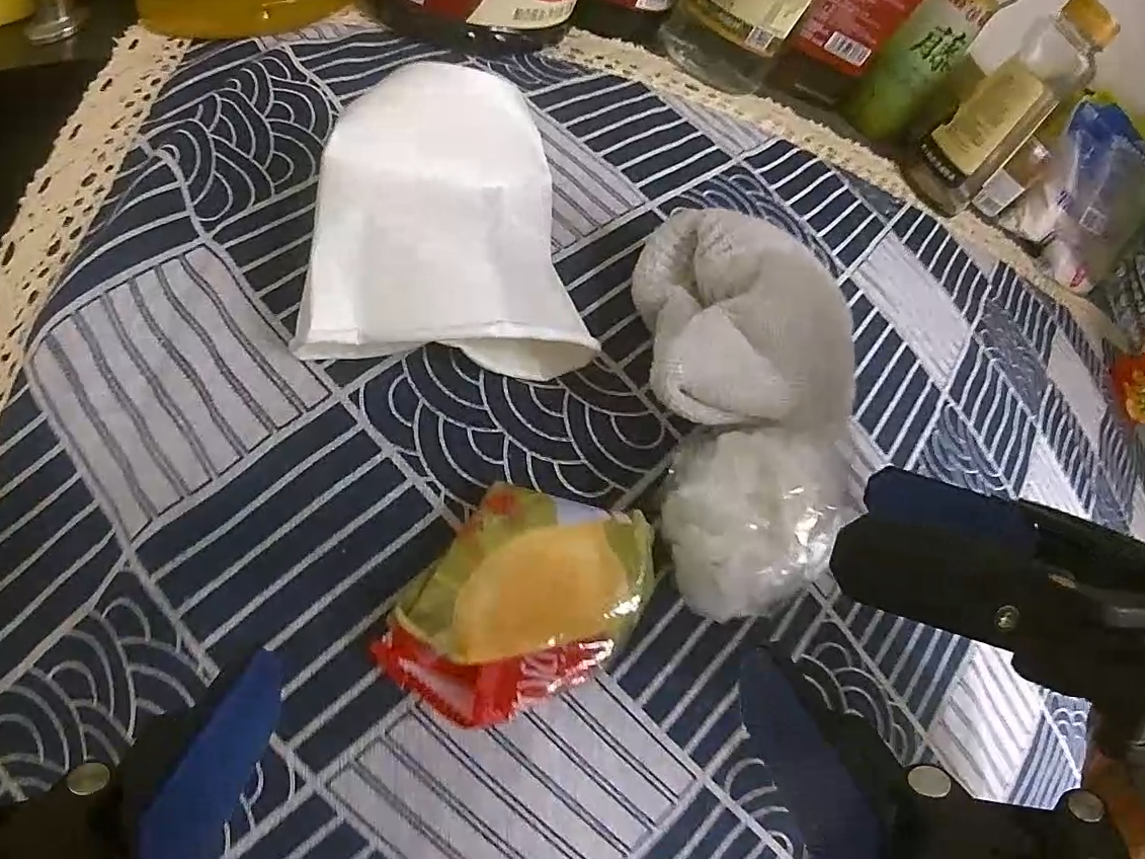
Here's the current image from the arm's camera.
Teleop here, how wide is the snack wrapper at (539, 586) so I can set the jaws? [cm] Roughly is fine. ~6 cm
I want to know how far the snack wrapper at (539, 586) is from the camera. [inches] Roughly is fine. ~6 in
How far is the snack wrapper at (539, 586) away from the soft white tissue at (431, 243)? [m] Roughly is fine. ~0.09 m
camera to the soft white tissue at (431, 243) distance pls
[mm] ~150 mm
